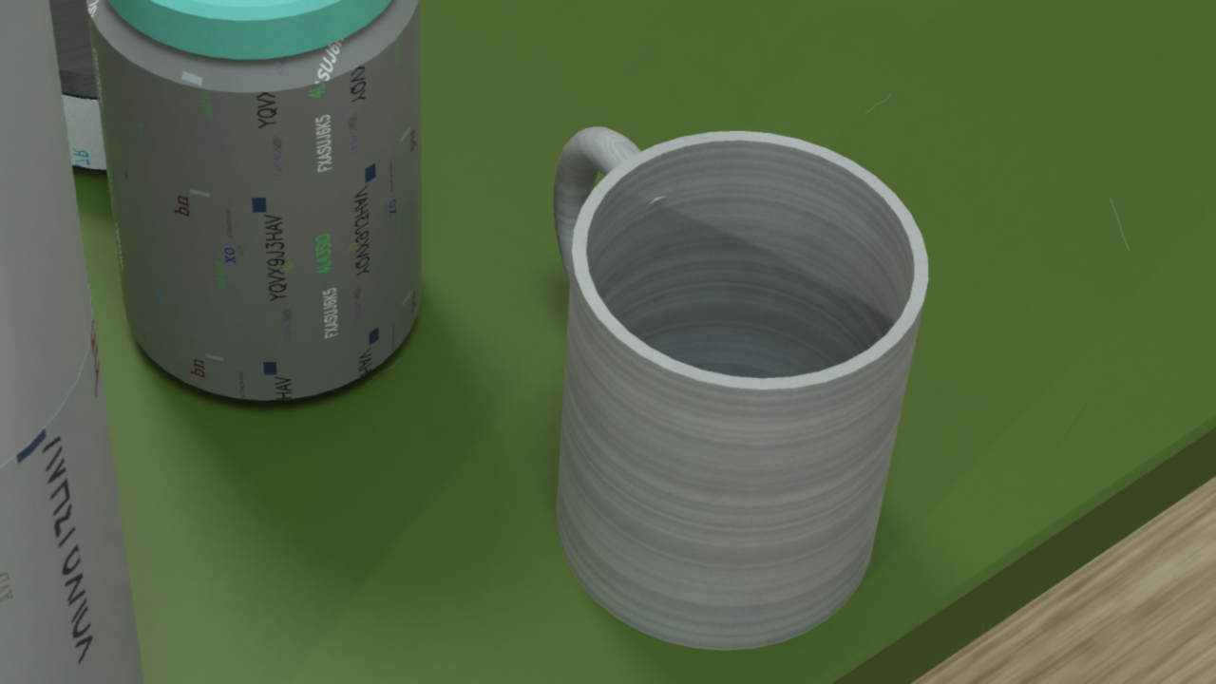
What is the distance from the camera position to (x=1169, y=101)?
0.74 metres

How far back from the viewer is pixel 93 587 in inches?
19.12

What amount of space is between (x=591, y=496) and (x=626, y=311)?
0.05 meters

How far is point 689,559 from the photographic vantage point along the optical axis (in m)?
0.58

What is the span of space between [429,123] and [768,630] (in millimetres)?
192

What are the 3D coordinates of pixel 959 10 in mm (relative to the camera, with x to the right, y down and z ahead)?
(103, -96, 765)

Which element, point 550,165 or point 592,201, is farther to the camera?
point 550,165

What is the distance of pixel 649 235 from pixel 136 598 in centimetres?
14.6

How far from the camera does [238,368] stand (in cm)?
63.5

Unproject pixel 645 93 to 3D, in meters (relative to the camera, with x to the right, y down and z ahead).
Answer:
(0.010, -0.069, 0.734)

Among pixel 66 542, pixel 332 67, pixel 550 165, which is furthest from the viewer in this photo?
pixel 550 165

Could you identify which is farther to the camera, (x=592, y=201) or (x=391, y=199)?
(x=391, y=199)

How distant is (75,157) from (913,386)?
228 mm

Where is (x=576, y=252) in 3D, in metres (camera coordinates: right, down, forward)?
(-0.007, -0.019, 0.563)

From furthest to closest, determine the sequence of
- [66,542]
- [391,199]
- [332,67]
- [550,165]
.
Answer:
[550,165]
[391,199]
[332,67]
[66,542]

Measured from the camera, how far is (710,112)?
28.75 inches

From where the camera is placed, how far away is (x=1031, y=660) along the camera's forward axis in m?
1.62

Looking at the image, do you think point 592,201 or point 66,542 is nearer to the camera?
point 66,542

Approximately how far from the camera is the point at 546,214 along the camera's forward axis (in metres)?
0.70

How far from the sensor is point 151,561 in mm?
617

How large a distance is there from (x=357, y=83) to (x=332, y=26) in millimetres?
17

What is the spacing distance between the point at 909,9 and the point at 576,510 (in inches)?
9.06

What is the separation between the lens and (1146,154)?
728mm
